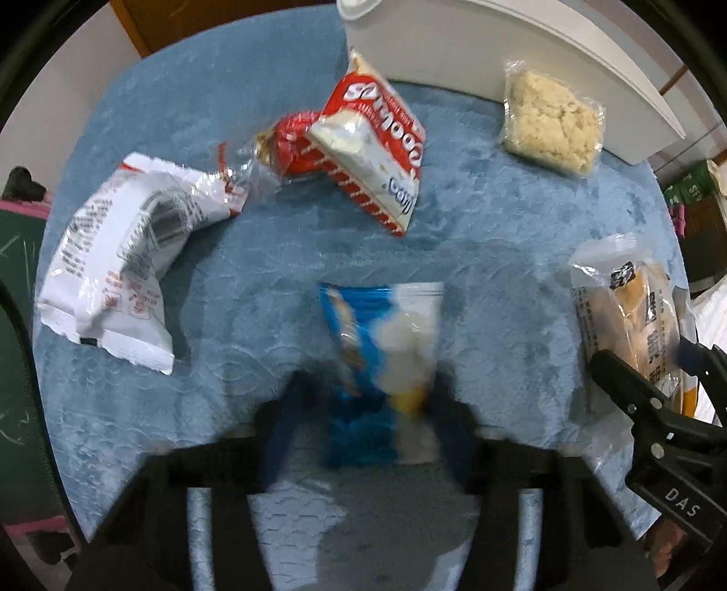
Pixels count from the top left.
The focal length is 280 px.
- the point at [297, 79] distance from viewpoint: 14cm
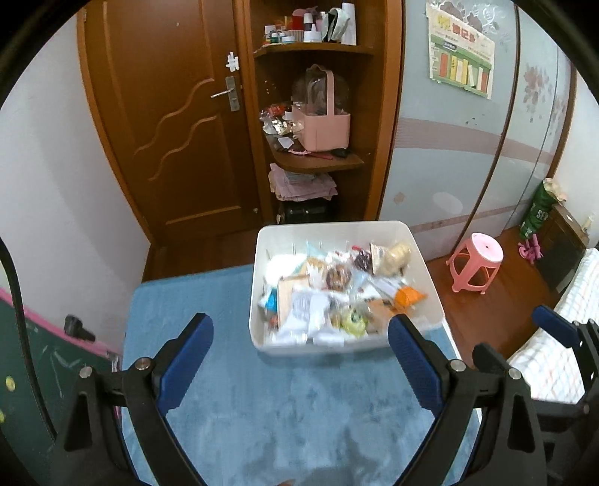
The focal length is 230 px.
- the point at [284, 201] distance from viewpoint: 105cm
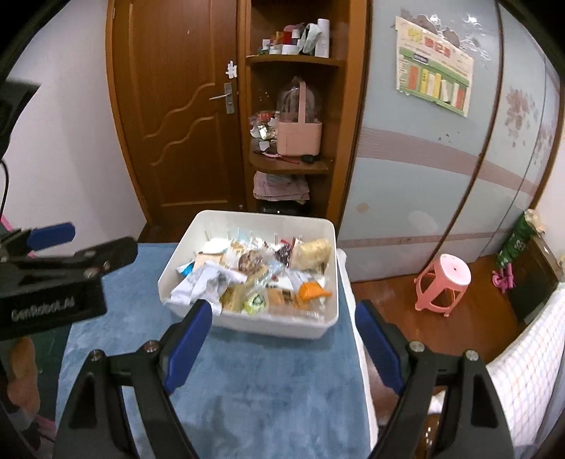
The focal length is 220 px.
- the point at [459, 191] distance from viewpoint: 80cm
